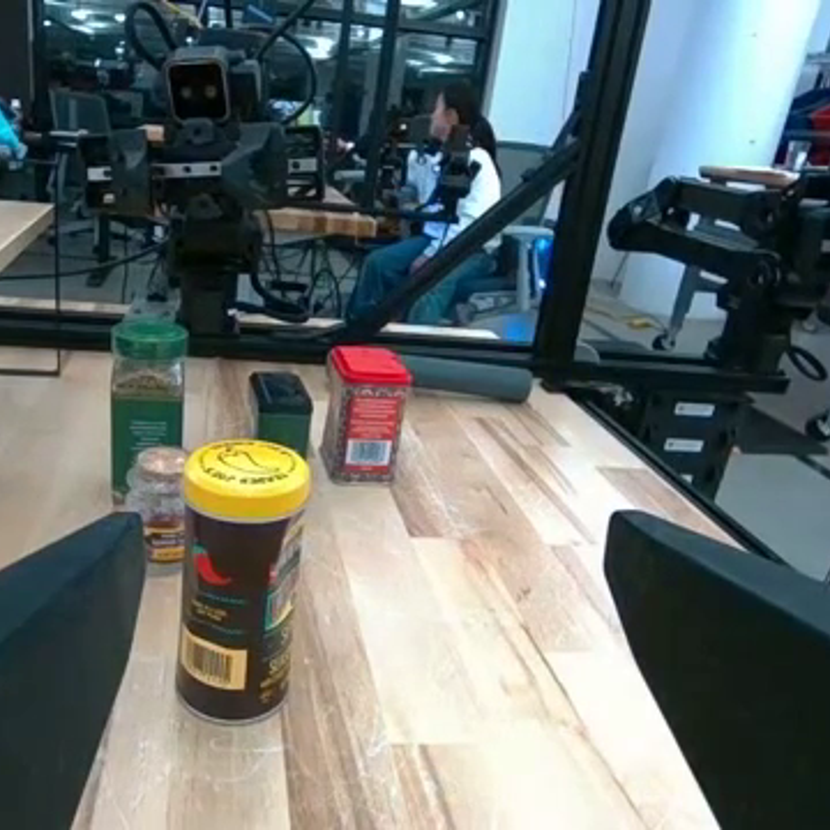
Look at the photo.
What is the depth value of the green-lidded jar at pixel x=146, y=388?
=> 440mm
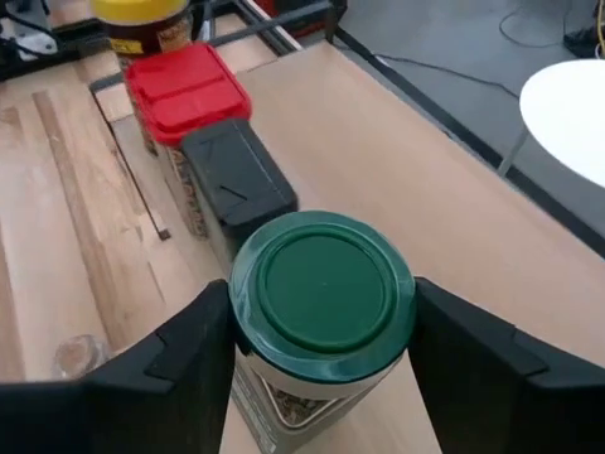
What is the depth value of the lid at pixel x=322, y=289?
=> 94mm
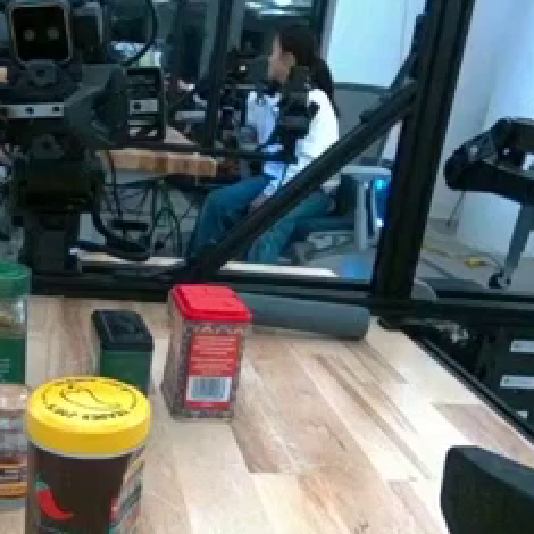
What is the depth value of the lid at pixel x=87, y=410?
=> 282mm
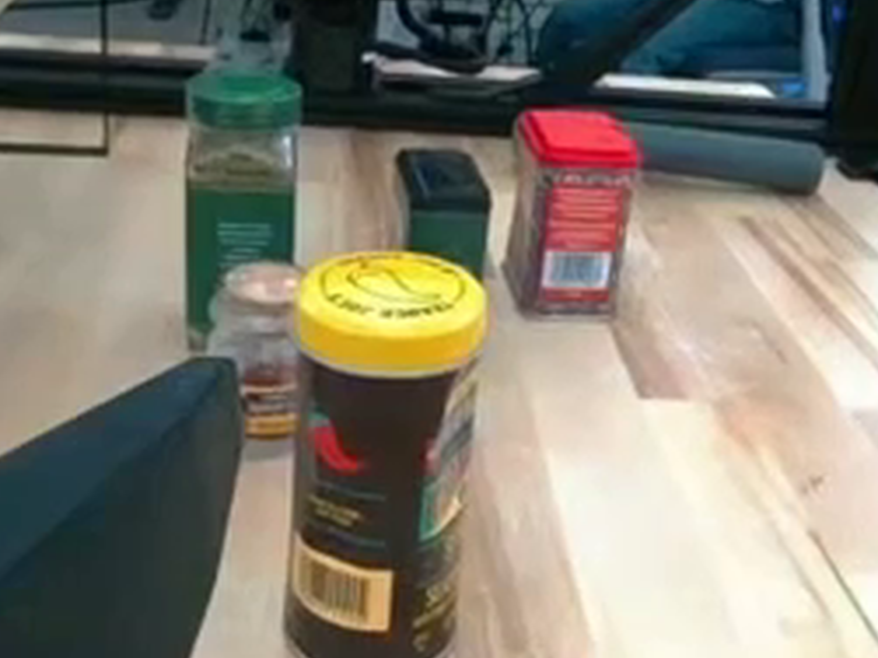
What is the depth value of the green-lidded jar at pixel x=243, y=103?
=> 432mm
